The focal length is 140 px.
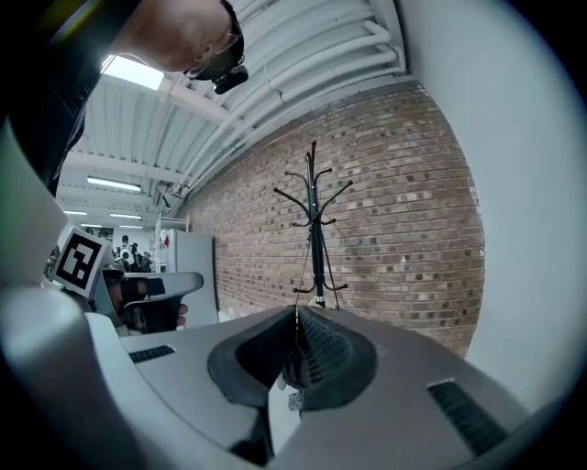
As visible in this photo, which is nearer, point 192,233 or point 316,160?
point 316,160

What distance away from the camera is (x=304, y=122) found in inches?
43.47

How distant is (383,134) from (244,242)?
1.564 meters

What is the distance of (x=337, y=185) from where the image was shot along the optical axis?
3.011 feet

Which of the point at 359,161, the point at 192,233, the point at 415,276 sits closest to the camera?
the point at 415,276

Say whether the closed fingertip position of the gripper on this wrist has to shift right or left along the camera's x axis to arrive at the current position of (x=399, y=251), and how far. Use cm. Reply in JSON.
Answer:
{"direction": "right", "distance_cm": 60.6}

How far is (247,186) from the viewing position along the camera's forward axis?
1484 millimetres

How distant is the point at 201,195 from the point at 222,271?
165.5 centimetres

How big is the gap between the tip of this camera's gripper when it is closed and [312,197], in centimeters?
63.4

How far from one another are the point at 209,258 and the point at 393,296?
2049mm

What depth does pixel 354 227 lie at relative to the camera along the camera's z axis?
0.843m

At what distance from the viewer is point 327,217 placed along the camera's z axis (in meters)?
0.945

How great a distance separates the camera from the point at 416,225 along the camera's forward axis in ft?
2.095

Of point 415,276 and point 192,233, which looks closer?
point 415,276

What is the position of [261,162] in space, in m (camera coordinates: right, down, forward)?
(-0.365, -0.802, 1.381)

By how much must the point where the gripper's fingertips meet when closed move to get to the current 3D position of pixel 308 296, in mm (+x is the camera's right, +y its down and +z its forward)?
(107, 402, 890)

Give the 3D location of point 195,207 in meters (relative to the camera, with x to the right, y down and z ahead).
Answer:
(-2.046, -0.593, 2.463)

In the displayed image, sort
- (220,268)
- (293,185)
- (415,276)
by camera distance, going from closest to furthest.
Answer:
1. (415,276)
2. (293,185)
3. (220,268)

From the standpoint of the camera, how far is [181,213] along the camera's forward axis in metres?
3.212

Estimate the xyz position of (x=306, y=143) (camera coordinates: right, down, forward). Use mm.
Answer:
(99, -814, 1077)

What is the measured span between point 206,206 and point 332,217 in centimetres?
216.1

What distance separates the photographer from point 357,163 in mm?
841

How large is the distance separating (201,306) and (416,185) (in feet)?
8.268

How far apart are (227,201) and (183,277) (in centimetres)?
183.4

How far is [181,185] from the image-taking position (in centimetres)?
214.3

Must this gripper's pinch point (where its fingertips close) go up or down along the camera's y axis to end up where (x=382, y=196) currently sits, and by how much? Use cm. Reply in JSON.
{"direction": "up", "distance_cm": 29.8}

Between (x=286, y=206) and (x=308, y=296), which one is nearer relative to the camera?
(x=308, y=296)
